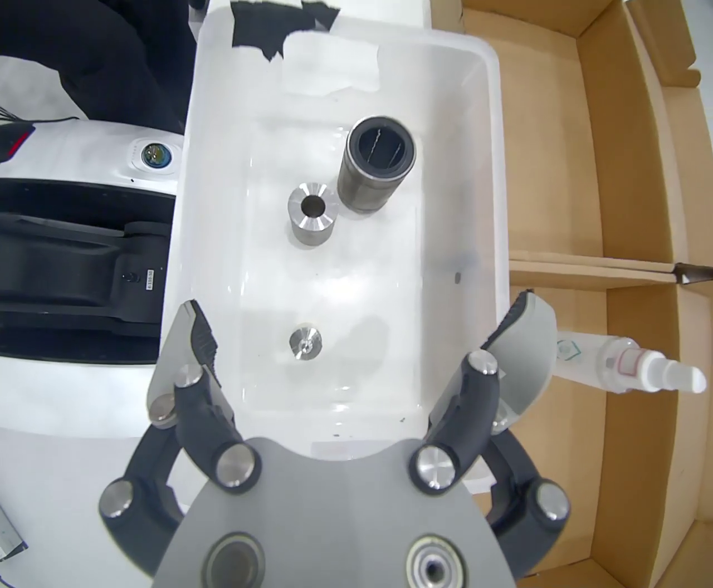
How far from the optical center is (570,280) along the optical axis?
0.23 metres

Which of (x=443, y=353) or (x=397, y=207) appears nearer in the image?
(x=443, y=353)

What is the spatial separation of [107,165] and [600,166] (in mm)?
737

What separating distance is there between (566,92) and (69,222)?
0.90 meters

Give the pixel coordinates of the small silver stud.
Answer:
(306, 341)

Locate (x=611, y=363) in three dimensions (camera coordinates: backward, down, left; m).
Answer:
(-0.169, 0.053, -0.176)

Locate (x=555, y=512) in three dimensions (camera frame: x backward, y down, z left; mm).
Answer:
(-61, 57, -51)

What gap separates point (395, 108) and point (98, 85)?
0.54 m

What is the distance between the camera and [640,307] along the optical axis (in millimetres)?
247

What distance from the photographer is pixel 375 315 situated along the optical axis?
24.9 centimetres

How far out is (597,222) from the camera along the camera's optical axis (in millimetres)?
282

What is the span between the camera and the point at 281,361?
9.30 inches

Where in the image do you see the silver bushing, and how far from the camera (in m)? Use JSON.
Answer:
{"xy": [312, 214], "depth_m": 0.208}

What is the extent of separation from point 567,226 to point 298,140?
295mm

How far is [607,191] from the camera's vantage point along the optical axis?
27.6 centimetres

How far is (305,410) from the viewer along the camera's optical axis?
0.24 metres

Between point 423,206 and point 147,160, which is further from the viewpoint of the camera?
point 147,160

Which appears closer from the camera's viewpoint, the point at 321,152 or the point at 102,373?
the point at 321,152

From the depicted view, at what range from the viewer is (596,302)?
0.28 meters
